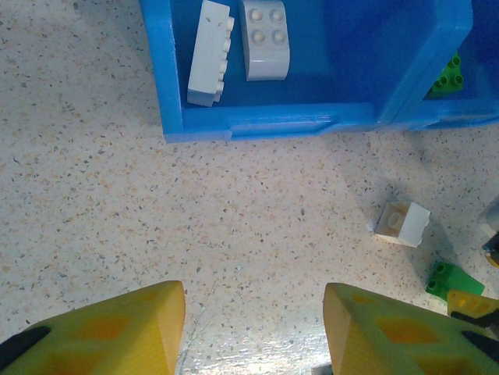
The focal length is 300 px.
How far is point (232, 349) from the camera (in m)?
0.235
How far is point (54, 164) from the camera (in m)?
0.215
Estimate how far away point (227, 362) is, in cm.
23.3
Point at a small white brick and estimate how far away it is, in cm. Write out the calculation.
Position in the image: (263, 26)
Endpoints: (242, 42), (288, 37)
Apparent span = √((288 − 242)² + (42 − 37)²) = 46 px
Real span ≈ 3.5 cm
Depth = focal length × real span / apparent span = 300 × 3.5 / 46 = 22.8 cm
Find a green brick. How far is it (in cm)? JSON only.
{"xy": [447, 276], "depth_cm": 26.0}
